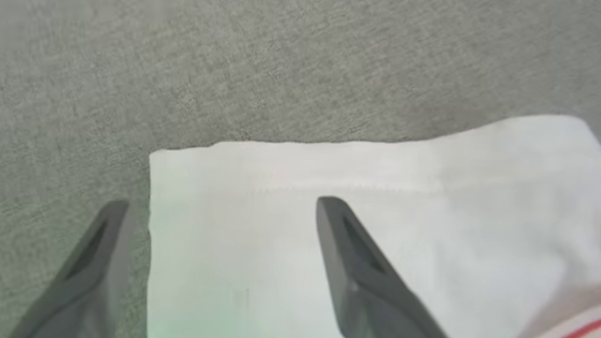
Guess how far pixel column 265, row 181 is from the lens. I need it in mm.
Pixel column 265, row 181 sits about 149 millimetres away.
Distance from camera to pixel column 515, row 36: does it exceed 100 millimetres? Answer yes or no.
Yes
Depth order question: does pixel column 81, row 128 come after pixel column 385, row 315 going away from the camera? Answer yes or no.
Yes
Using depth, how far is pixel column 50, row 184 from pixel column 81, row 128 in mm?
About 21 millimetres, straight-line.
